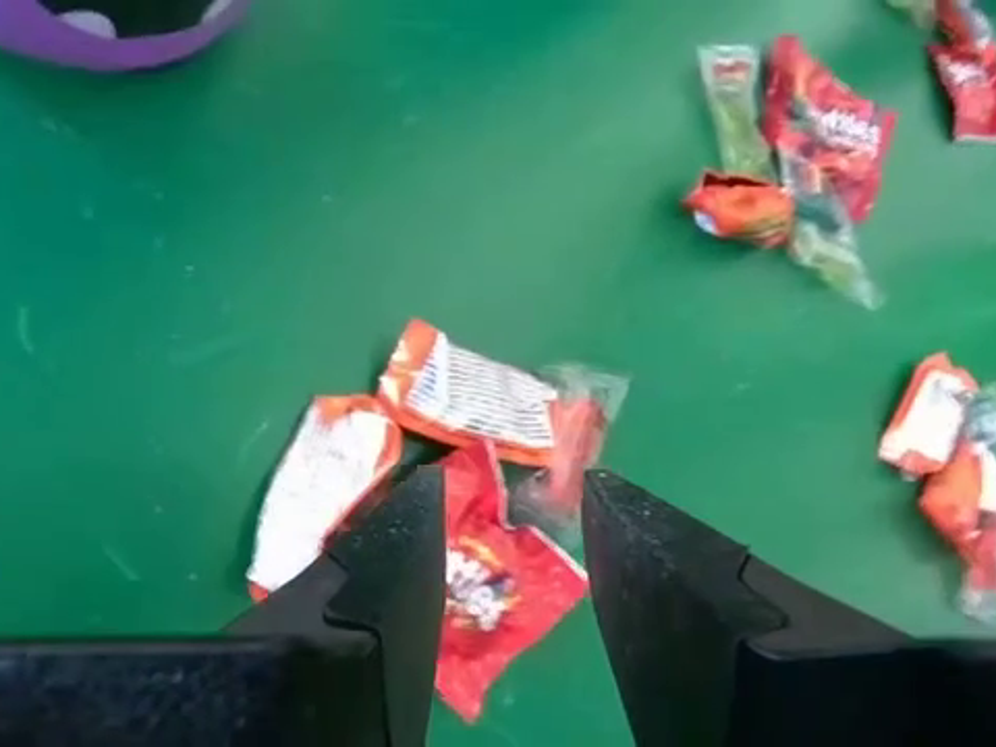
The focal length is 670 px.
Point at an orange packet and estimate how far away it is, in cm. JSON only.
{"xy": [918, 445], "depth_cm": 37.4}
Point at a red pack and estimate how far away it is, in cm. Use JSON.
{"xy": [826, 125], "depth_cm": 37.5}
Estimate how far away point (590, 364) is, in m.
0.288
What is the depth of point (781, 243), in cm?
36.1
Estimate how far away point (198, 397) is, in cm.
21.4
